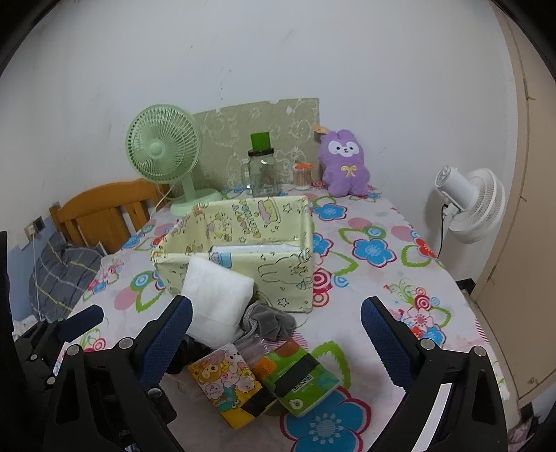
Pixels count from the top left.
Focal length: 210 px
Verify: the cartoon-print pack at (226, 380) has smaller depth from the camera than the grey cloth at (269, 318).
yes
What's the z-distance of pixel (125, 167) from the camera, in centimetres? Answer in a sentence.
In camera coordinates, pixel (125, 167) has a depth of 66.9cm.
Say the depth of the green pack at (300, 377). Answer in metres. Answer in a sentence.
The green pack at (300, 377) lies at roughly 0.167m from the camera.
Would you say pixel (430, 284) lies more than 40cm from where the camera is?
no
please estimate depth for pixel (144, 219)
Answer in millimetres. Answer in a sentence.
The camera sees pixel (144, 219) at a depth of 764mm.
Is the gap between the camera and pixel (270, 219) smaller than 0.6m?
yes
